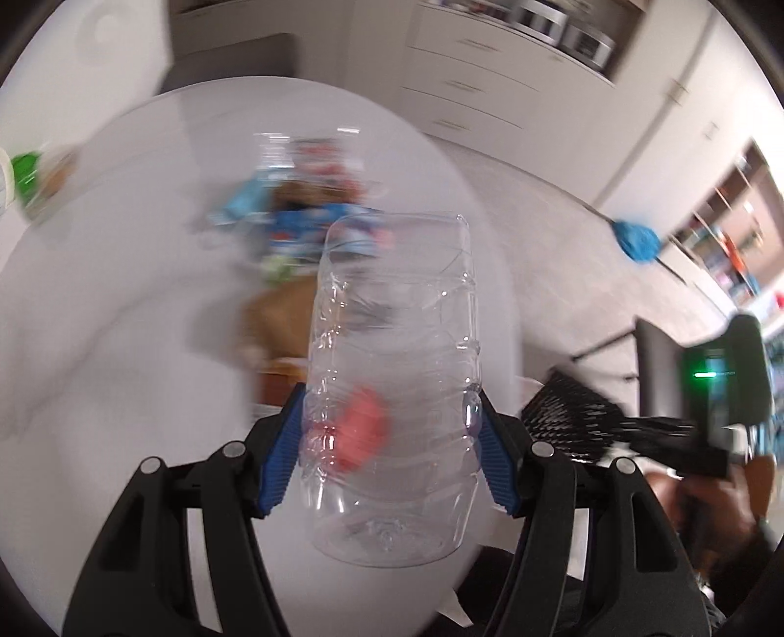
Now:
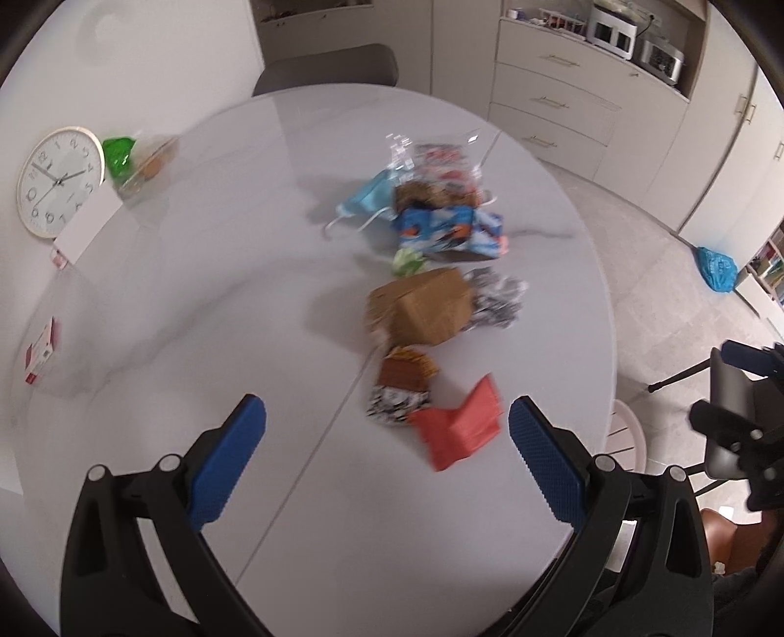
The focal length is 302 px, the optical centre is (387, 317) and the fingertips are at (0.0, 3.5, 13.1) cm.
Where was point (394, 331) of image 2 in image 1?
[267, 344]
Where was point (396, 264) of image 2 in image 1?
[264, 271]
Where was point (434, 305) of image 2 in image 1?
[302, 314]
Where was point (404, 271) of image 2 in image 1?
[273, 278]
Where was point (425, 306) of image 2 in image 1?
[289, 320]
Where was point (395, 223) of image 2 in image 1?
[269, 226]
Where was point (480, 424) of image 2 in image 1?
[366, 432]
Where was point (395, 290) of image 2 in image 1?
[264, 301]
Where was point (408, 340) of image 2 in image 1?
[279, 352]
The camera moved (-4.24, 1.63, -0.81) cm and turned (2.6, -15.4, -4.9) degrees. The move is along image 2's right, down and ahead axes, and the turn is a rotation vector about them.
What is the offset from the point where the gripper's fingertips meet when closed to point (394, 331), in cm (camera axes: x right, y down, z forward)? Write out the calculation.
In image 1: (267, 344)
Lens distortion: too large to triangulate
Depth by eye ≈ 25.5 cm
Right of the camera = (x − centre x) × depth / focal length = (394 − 387) × 25.5 / 302 = 0.6 cm
Down from the camera = (y − centre y) × depth / focal length = (331 − 317) × 25.5 / 302 = 1.2 cm
From the fingertips = (right, down, depth) − fingertips = (0.6, 1.2, 25.5) − (0.0, 3.5, 13.1) = (0.6, -2.3, 12.4) cm
Would the fingertips close on that exact spot? no
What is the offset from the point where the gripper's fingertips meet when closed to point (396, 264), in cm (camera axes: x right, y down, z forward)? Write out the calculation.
In image 1: (264, 271)
Lens distortion: too large to triangulate
Depth by eye ≈ 30.4 cm
Right of the camera = (x − centre x) × depth / focal length = (396 − 387) × 30.4 / 302 = 0.9 cm
Down from the camera = (y − centre y) × depth / focal length = (264 − 317) × 30.4 / 302 = -5.3 cm
From the fingertips = (right, down, depth) − fingertips = (0.9, -5.3, 30.4) − (0.0, 3.5, 13.1) = (0.9, -8.8, 17.3) cm
Would the fingertips close on that exact spot? no
